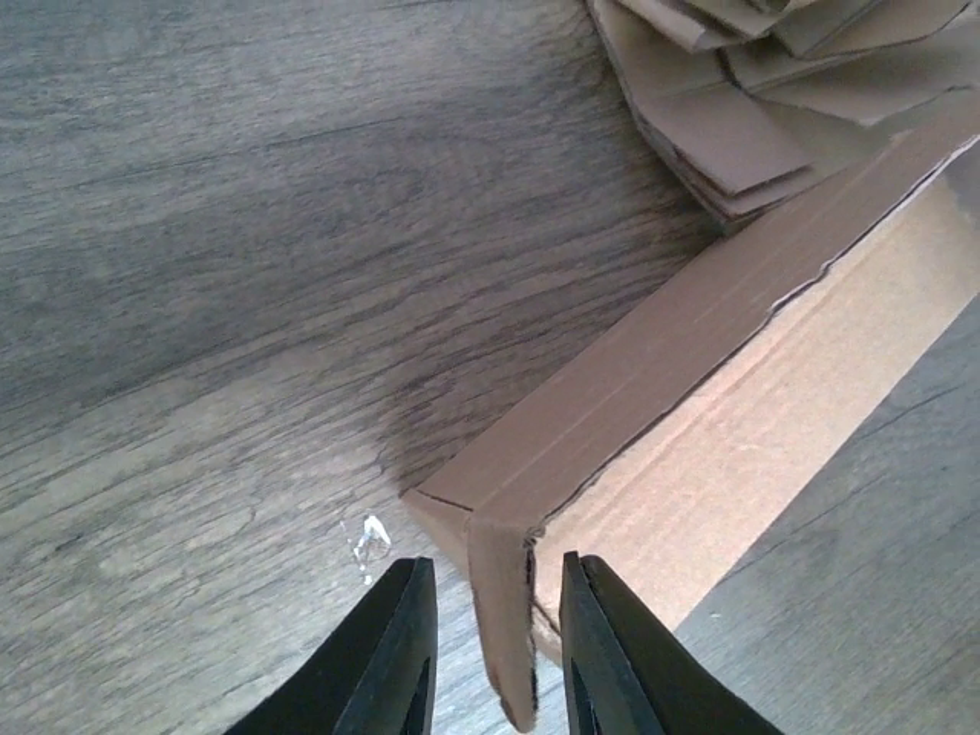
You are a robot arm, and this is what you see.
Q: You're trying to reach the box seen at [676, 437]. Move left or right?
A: right
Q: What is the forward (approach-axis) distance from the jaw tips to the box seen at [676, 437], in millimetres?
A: 52
